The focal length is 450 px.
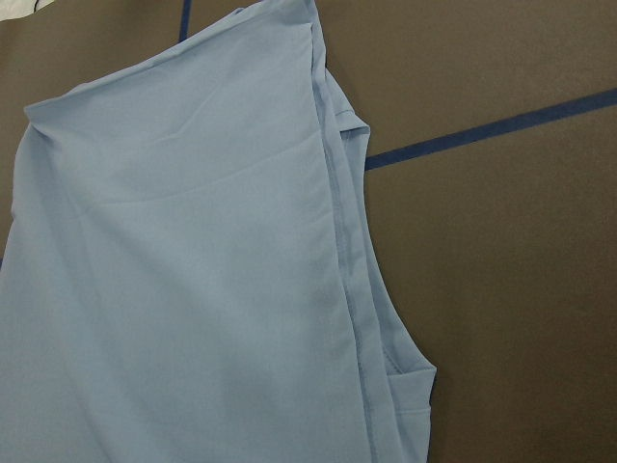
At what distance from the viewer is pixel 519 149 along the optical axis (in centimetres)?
25.1

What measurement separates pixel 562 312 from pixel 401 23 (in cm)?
22.9

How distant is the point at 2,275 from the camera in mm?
405

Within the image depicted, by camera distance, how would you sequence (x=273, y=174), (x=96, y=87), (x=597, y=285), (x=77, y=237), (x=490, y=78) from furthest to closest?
(x=96, y=87), (x=77, y=237), (x=273, y=174), (x=490, y=78), (x=597, y=285)

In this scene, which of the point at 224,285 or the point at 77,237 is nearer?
the point at 224,285

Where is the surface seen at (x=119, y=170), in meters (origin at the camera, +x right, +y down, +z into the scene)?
(-0.167, -0.053, 0.392)

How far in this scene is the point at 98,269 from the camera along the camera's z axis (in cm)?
35.4

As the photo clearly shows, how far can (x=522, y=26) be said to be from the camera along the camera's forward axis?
282 mm

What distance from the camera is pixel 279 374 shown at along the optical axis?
0.841 ft

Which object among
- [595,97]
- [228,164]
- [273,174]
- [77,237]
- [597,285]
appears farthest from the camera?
[77,237]

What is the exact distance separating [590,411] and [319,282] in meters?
0.146

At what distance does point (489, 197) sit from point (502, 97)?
6.7 cm

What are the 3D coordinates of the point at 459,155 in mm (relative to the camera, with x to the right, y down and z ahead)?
(89, -44, 265)

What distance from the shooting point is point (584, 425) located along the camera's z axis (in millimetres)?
190

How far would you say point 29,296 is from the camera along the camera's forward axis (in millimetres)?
376

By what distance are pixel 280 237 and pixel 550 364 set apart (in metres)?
0.168

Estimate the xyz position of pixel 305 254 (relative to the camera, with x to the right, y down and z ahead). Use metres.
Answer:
(-0.003, 0.015, 0.281)

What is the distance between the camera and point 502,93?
26.9cm

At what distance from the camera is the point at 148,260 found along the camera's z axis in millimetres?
335

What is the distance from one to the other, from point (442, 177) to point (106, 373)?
259 millimetres

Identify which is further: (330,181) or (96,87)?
(96,87)

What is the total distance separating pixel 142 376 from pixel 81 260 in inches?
4.99

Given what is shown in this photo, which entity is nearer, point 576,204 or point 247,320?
point 576,204
